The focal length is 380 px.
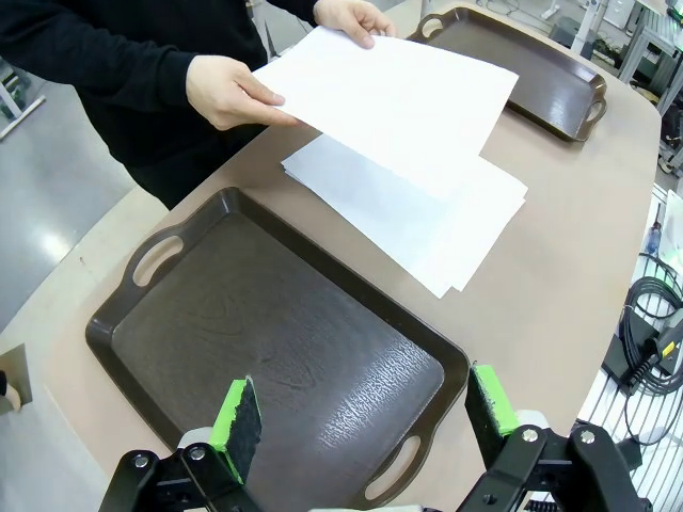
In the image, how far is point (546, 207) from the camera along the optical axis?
516 millimetres

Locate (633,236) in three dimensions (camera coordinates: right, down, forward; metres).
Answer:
(0.461, -0.064, 0.499)

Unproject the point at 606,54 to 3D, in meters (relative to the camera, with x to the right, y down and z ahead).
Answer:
(1.981, -1.690, 2.112)

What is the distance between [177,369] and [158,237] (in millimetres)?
176

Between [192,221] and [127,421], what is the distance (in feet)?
0.894

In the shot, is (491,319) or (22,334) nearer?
(491,319)

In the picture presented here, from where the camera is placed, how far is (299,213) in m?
0.506

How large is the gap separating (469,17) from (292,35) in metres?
1.694

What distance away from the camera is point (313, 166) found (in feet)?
1.771

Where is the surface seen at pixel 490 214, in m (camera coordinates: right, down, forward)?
(0.200, -0.085, 0.508)

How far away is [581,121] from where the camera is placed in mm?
593

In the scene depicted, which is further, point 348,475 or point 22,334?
point 22,334

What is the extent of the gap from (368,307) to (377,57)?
12.13 inches

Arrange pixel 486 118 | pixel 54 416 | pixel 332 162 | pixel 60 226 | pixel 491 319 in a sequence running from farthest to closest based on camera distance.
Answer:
pixel 60 226 > pixel 54 416 > pixel 332 162 > pixel 491 319 > pixel 486 118

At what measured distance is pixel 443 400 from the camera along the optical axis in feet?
1.304

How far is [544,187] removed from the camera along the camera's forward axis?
0.531 meters

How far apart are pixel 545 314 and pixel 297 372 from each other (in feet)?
1.044

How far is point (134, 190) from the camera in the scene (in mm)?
1637

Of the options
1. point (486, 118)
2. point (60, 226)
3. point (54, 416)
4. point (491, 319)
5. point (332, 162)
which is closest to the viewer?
point (486, 118)

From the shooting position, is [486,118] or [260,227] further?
[260,227]

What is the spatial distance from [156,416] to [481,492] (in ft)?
1.361

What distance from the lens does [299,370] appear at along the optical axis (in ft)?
1.372

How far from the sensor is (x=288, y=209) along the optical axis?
509mm
